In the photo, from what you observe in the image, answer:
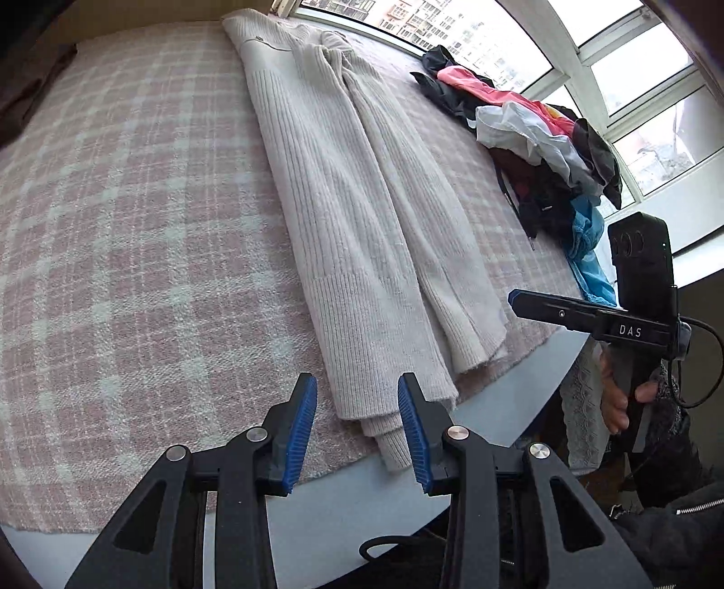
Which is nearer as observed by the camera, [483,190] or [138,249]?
[138,249]

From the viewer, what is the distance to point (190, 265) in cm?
12.5

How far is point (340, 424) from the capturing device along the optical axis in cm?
14.0

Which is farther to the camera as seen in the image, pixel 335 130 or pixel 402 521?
pixel 335 130

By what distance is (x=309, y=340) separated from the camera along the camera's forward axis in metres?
0.146

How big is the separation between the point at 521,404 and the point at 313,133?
0.294 m

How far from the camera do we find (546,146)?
1.048ft

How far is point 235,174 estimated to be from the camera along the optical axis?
153mm

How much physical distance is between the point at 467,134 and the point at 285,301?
431 mm

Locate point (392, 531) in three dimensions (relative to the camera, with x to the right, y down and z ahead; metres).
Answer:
(0.021, 0.140, 0.128)

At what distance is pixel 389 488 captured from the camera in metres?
0.140

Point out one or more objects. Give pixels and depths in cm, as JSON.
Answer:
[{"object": "pink plaid blanket", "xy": [127, 236], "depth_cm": 10.8}, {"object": "cream ribbed cardigan", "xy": [362, 218], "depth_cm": 16.9}]

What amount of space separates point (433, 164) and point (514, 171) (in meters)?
0.252

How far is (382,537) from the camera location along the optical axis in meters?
0.124

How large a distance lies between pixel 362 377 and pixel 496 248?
0.226 meters

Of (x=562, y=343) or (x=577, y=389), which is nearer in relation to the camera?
(x=562, y=343)

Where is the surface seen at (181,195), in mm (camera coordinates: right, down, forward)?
(-105, -65, 131)

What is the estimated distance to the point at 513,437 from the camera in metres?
0.205
